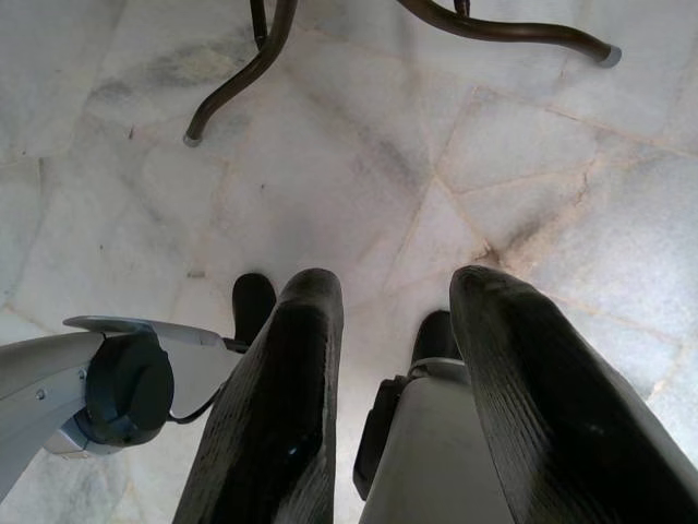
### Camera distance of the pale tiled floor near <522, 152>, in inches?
24.6 in from the camera.

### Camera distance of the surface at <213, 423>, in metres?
About 0.064 m from the camera.

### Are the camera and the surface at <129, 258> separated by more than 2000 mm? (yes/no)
no

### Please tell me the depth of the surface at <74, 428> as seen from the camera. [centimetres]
Maybe 30.0 cm.

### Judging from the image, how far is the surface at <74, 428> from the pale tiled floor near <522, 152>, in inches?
That's roughly 23.8 in.

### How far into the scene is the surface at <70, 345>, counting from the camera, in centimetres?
I'd estimate 29.9 cm.

